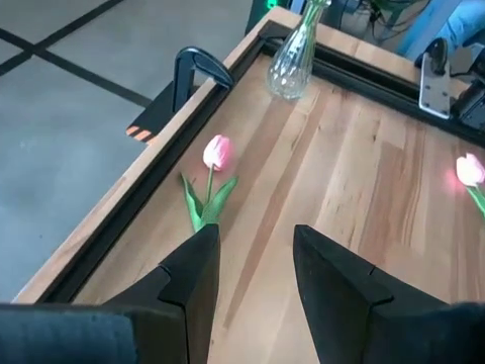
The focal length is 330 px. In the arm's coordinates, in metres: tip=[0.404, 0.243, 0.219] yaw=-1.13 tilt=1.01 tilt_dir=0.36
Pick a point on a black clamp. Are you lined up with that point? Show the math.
Black clamp: pixel (199, 66)
Spot straight below the gripper: (209, 362)
Offset right in the picture ≈ -0.033 m
Offset up in the picture ≈ 0.380 m
Picture right, in the arm's axes = (cos(yaw), sin(yaw)) = (cos(-1.13), sin(-1.13)) = (0.427, -0.904)
Picture up, in the arm's axes = (-sin(yaw), cos(yaw)) = (0.904, 0.427)
Move = offset right × picture right + offset up × picture up = -0.033 × (0.427, -0.904) + 0.380 × (0.904, 0.427) = (0.329, 0.192) m
New position = tip + move = (0.404, 0.243) + (0.329, 0.192) = (0.733, 0.435) m
Length of the move = √(0.329² + 0.192²) = 0.381 m
Lined up (within 0.02 m)? 0.381 ≥ 0.02, so no
